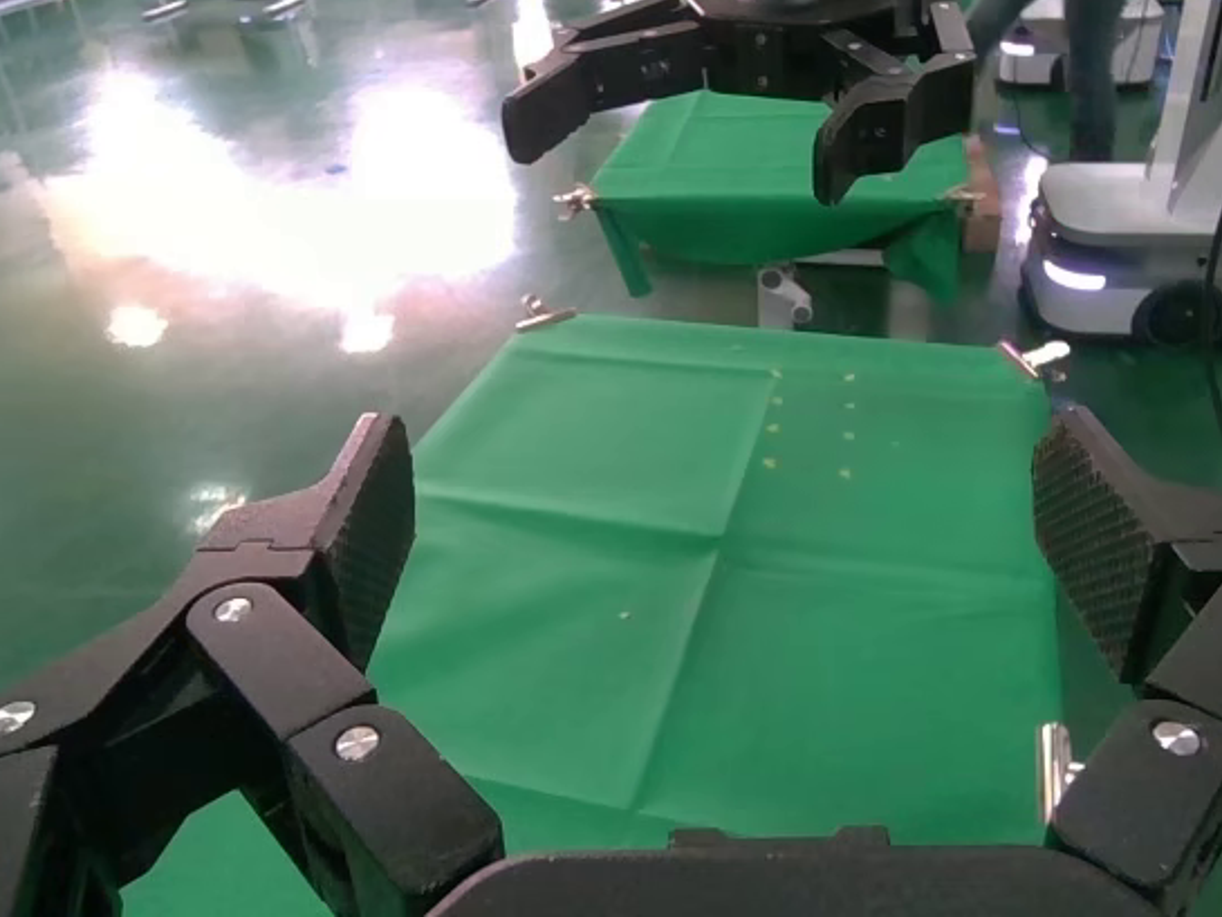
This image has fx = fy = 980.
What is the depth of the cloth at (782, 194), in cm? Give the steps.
True span ≈ 49.0 cm
Opposite edges: (597, 192), (944, 197)
Span in the image = sqrt((944 - 597)^2 + (197 - 192)^2) = 347 px
Depth = focal length * true span / span in the image = 980 * 49.0 / 347 = 138.4 cm
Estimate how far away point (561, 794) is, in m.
0.60
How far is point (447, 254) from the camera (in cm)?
264.6
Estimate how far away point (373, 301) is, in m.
2.45
